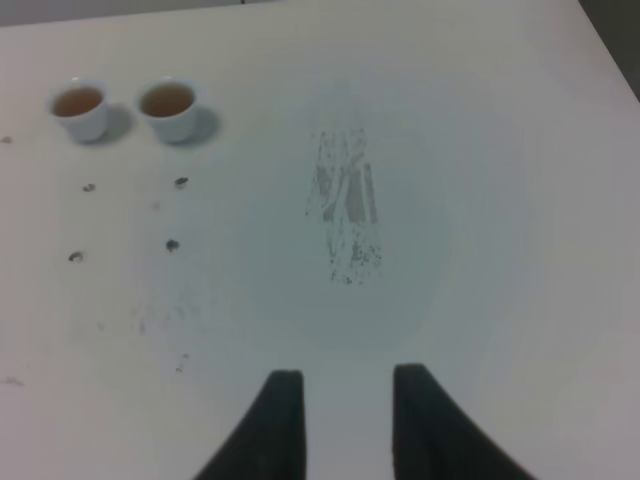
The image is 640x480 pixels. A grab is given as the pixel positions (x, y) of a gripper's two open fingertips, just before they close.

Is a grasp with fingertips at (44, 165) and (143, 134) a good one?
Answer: No

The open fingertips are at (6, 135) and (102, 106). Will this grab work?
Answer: No

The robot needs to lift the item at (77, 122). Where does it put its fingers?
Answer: [[44, 137], [128, 108]]

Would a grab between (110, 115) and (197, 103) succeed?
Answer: No

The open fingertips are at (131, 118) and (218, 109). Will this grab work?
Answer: Yes

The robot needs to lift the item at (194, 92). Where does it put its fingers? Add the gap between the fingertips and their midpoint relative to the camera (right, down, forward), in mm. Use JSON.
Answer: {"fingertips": [[130, 135], [218, 113]], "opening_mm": 77, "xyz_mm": [-126, -105, 531]}

